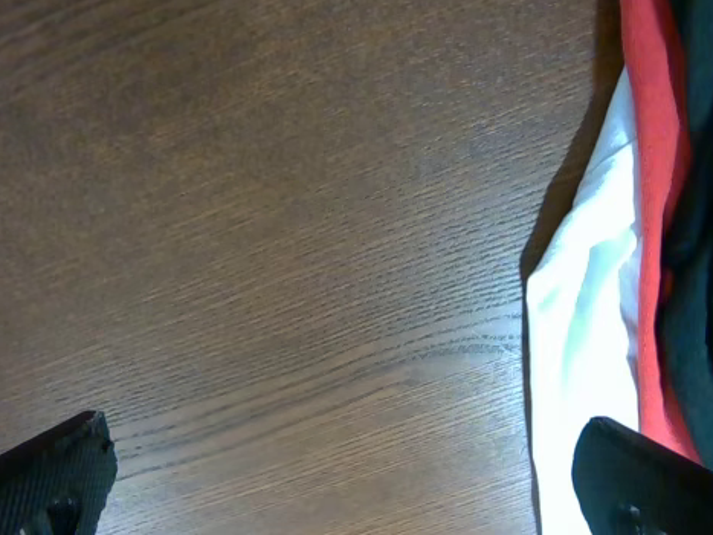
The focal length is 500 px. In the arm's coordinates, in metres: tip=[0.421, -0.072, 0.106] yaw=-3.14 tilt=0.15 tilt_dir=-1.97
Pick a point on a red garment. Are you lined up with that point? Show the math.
Red garment: pixel (646, 168)
Where the gripper would land: (328, 258)
Offset right in the image ~ 0.119 m
Offset up in the image ~ 0.040 m
Image right, in the arm's axes = (cos(yaw), sin(yaw)) = (cos(-3.14), sin(-3.14)) = (-1.000, -0.002)
Image up, in the arm's axes = (-sin(yaw), cos(yaw)) = (0.002, -1.000)
Move = offset right * image right + offset up * image up = 0.119 * (-1.000, -0.002) + 0.040 * (0.002, -1.000) = (-0.119, -0.040) m
Goal = tip + move = (0.421, -0.072) + (-0.119, -0.040) = (0.302, -0.112) m
Distance to move = sqrt((-0.119)**2 + (-0.040)**2) = 0.126 m
Lined up (within 0.02 m)? 0.126 >= 0.02, so no
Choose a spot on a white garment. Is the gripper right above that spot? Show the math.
White garment: pixel (585, 335)
Where the gripper would land: (328, 258)
Offset right in the image ~ 0.114 m
Offset up in the image ~ -0.035 m
Image right, in the arm's axes = (cos(yaw), sin(yaw)) = (cos(-3.14), sin(-3.14)) = (-1.000, -0.002)
Image up, in the arm's axes = (-sin(yaw), cos(yaw)) = (0.002, -1.000)
Move = offset right * image right + offset up * image up = 0.114 * (-1.000, -0.002) + (-0.035) * (0.002, -1.000) = (-0.114, 0.035) m
Goal = tip + move = (0.421, -0.072) + (-0.114, 0.035) = (0.307, -0.037) m
Distance to move = sqrt((-0.114)**2 + 0.035**2) = 0.119 m
Lined up (within 0.02 m)? 0.119 >= 0.02, so no
